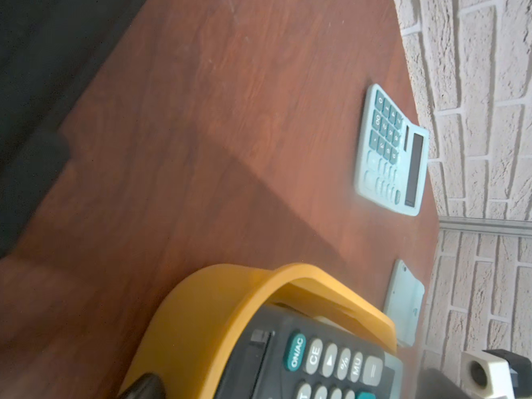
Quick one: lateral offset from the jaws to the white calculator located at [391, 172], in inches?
right by 4.9in
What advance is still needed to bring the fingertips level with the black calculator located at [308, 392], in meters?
approximately 0.023m
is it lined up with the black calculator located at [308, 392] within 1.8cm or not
nope
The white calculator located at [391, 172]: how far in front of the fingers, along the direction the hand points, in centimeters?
approximately 27.1cm
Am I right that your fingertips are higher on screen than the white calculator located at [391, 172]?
nope
